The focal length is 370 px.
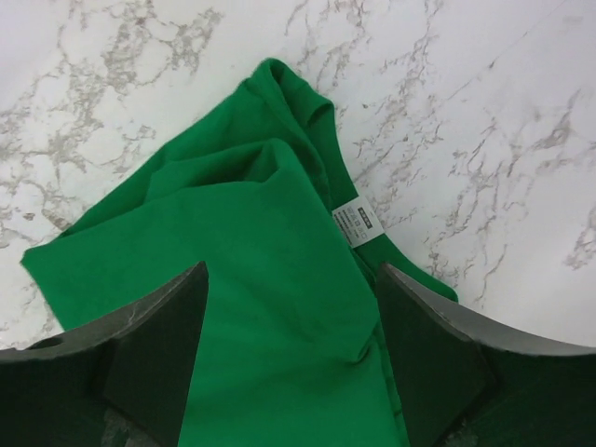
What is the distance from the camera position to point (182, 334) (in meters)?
0.12

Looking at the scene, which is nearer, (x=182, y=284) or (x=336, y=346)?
(x=182, y=284)

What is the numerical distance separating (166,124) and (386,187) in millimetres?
163

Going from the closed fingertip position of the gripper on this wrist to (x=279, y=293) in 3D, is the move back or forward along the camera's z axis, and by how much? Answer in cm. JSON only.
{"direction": "forward", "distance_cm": 8.0}

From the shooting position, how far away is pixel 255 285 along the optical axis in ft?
0.75

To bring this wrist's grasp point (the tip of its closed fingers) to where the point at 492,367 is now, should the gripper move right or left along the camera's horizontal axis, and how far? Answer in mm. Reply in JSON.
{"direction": "right", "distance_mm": 36}

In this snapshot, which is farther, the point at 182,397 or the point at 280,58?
the point at 280,58

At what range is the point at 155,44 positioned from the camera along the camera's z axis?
0.26m

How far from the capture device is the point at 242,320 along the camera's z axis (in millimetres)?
239

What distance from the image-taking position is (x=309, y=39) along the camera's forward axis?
0.26 metres

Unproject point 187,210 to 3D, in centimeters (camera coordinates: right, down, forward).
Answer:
(-6.4, -0.8, 21.5)

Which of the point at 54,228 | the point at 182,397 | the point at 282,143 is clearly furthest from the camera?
the point at 54,228

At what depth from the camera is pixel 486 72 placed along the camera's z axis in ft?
0.85

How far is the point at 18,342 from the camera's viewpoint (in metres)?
0.26

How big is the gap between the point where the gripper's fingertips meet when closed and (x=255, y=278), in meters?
0.08

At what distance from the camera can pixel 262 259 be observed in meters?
0.22

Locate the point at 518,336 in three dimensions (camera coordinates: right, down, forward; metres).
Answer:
(0.048, 0.024, 0.077)

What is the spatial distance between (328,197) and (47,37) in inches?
8.95

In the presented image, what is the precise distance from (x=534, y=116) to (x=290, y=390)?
26.0 cm

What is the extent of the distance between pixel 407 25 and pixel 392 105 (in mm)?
58

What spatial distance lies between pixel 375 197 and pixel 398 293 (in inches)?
5.89

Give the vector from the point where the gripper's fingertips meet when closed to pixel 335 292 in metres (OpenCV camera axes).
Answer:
(0.026, 0.022, 0.078)

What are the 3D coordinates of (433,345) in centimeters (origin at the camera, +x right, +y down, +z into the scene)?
(3.4, 3.0, 9.0)

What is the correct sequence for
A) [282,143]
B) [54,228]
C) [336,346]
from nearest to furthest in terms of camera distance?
[282,143]
[336,346]
[54,228]

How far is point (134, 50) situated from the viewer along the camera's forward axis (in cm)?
25.5
